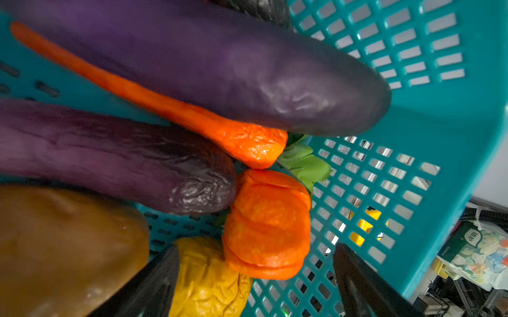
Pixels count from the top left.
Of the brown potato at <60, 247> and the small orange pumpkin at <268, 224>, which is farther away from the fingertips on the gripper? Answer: brown potato
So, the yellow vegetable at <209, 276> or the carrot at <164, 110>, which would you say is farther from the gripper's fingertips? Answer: carrot
